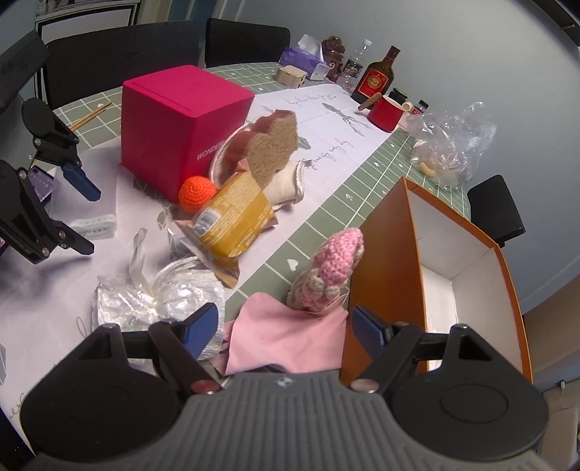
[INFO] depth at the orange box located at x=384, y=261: 271 millimetres.
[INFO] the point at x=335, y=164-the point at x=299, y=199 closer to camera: The point at x=299, y=199.
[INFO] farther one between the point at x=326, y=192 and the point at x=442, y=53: The point at x=442, y=53.
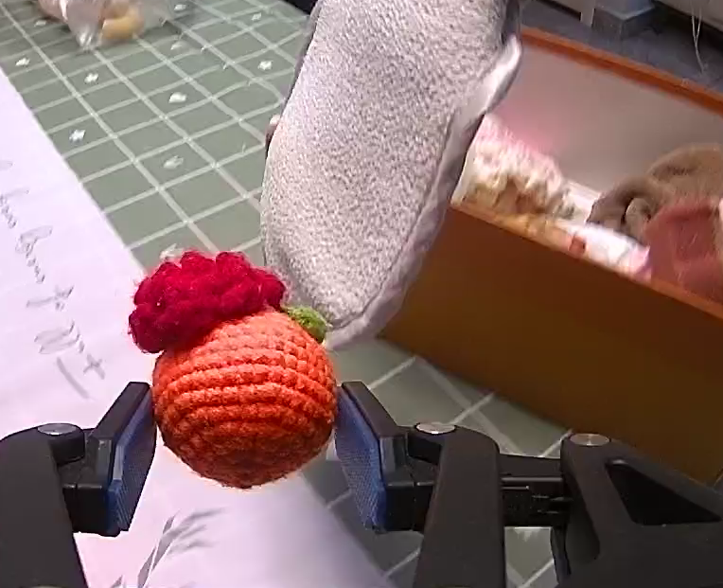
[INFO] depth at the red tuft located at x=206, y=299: 142 millimetres.
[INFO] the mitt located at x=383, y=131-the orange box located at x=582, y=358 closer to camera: The mitt.
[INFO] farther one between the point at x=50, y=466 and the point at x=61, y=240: The point at x=61, y=240.
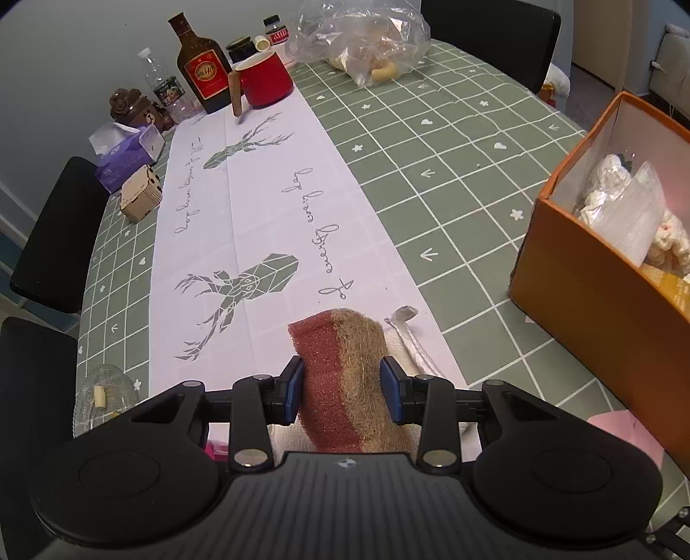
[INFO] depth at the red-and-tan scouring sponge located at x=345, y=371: 135 millimetres.
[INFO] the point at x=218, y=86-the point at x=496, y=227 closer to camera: The point at x=496, y=227.
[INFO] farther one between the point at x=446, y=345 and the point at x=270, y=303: The point at x=270, y=303.
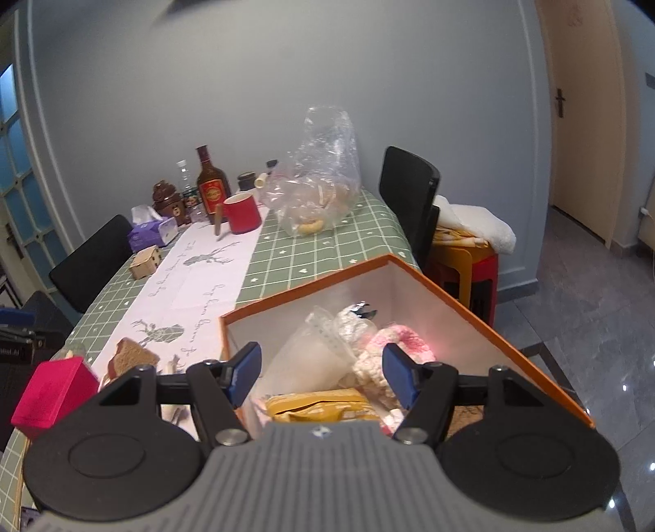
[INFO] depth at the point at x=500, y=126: 949 millimetres.
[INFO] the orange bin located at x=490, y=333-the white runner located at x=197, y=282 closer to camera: The orange bin.
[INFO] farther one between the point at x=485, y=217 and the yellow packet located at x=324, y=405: The point at x=485, y=217.
